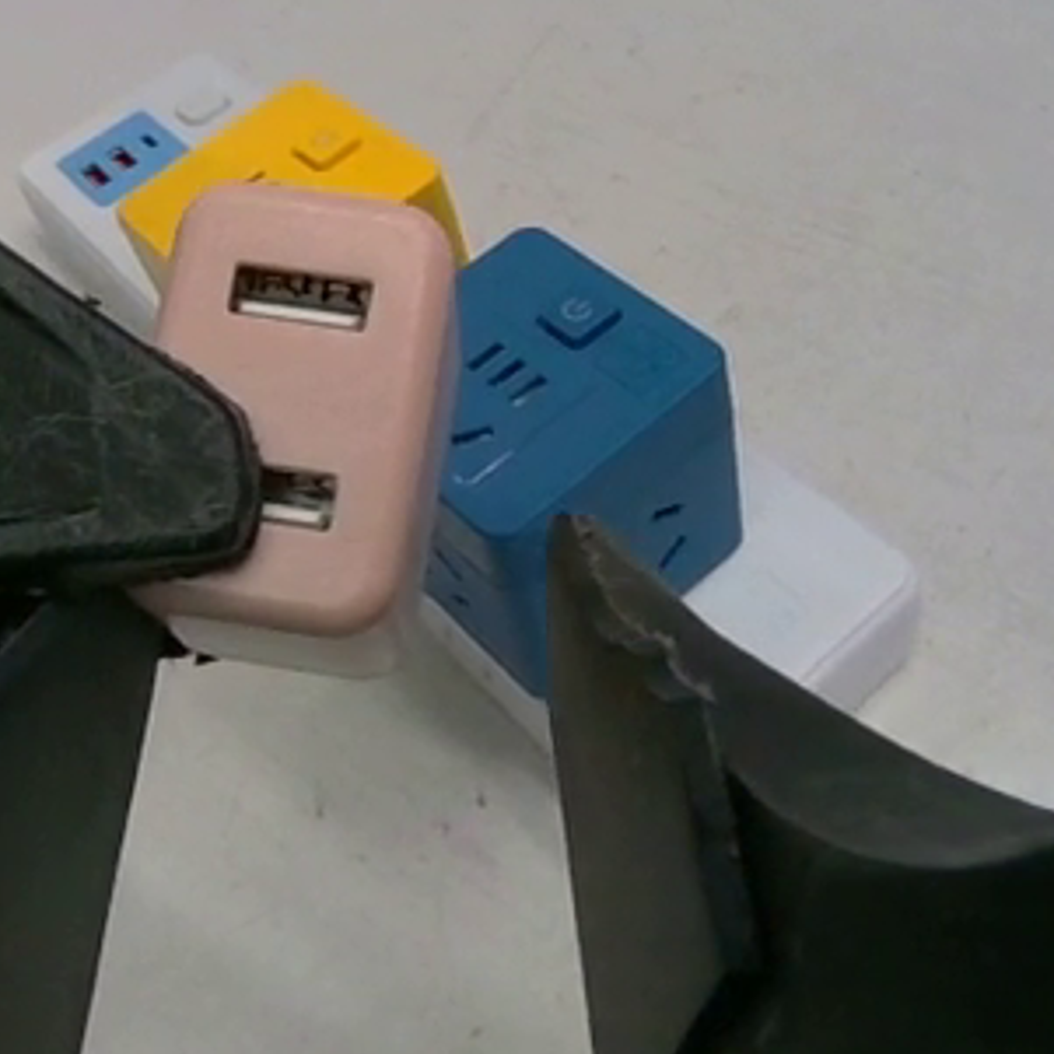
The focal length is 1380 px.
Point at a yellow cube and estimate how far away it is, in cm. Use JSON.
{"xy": [302, 138], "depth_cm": 31.9}
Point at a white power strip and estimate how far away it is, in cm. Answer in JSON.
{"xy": [814, 593], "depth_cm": 28.2}
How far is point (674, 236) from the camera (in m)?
0.402
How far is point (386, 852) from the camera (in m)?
0.298
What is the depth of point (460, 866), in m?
0.292
